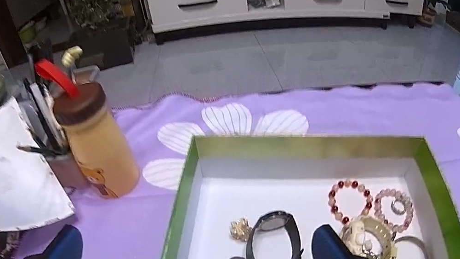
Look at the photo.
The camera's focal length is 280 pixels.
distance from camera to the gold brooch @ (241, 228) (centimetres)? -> 28.3 centimetres.
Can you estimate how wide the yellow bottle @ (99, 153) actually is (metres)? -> 0.065 metres.
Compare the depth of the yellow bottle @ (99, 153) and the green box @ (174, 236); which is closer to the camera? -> The green box.
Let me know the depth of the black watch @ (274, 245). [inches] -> 10.7 inches.
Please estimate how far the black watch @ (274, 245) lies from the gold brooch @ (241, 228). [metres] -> 0.040 metres.
